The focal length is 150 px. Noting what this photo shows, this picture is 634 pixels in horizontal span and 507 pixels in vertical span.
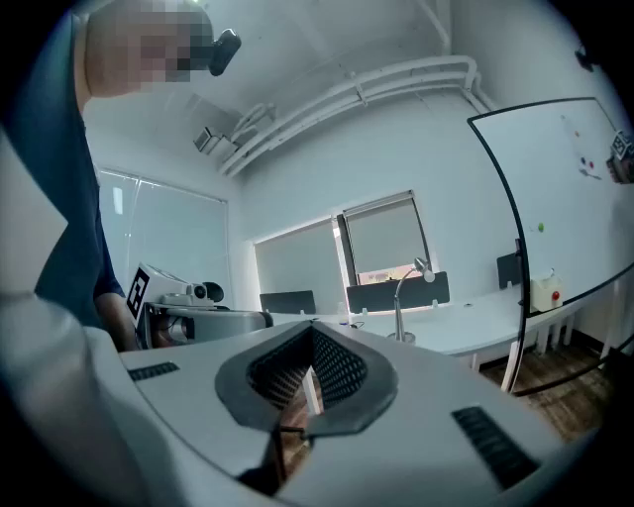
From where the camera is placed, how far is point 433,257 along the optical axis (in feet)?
3.519

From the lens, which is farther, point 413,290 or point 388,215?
point 388,215

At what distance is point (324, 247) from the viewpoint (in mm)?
1634

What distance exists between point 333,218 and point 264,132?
1.275 metres

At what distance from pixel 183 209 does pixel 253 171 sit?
1183 millimetres

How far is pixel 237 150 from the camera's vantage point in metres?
1.705

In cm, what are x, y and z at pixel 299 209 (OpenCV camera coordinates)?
(-17.8, -46.9, 164.7)

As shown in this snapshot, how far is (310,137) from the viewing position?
1644mm

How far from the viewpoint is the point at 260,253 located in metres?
2.126

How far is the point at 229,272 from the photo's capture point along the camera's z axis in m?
1.826

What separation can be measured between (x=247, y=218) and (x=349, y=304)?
1.822 m

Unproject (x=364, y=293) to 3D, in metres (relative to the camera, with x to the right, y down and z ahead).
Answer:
(0.407, 0.358, 1.199)

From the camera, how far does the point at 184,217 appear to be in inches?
56.86

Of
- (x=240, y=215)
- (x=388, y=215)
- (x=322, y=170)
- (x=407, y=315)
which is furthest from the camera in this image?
(x=240, y=215)

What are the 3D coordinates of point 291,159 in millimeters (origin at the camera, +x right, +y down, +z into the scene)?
(-309, -1186, 1764)

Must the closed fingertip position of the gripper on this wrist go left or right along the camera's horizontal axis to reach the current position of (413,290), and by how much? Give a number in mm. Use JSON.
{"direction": "right", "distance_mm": 752}

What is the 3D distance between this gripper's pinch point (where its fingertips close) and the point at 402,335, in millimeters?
756

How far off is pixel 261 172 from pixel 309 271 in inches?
64.01

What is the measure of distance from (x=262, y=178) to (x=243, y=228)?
78.3 cm

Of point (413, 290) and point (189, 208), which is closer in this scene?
point (413, 290)

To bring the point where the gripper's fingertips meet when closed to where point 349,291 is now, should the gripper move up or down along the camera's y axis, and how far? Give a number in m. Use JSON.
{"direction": "down", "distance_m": 0.301}

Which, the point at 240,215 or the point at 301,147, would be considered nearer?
the point at 301,147

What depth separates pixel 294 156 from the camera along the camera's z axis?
1.744m

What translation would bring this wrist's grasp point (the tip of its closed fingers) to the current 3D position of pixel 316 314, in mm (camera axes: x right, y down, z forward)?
(17, 584, 1332)

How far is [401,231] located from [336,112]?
56.24 inches

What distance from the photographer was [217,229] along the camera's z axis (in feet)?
5.839

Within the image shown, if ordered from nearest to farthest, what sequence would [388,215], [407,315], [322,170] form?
[407,315]
[388,215]
[322,170]
